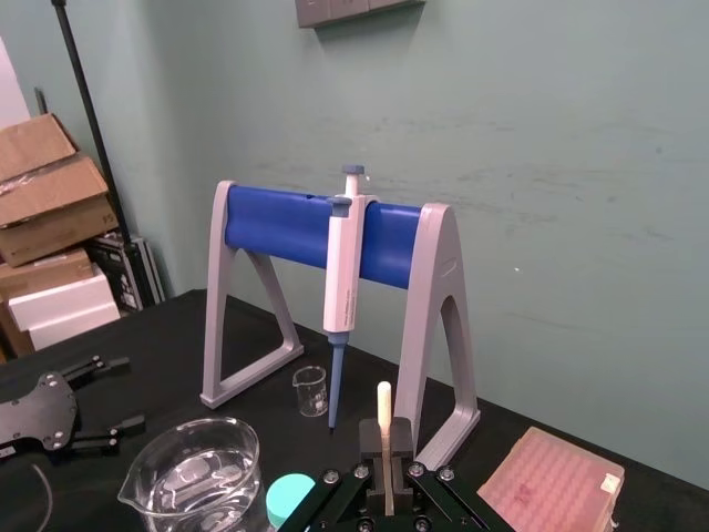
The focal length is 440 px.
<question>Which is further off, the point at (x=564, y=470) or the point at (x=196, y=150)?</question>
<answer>Seen from the camera, of the point at (x=564, y=470) and the point at (x=196, y=150) the further one is the point at (x=196, y=150).</answer>
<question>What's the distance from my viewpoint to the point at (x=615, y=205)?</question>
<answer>The range from the camera to the point at (x=615, y=205) is 0.617m.</answer>
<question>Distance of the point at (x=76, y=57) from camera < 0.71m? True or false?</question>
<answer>false</answer>
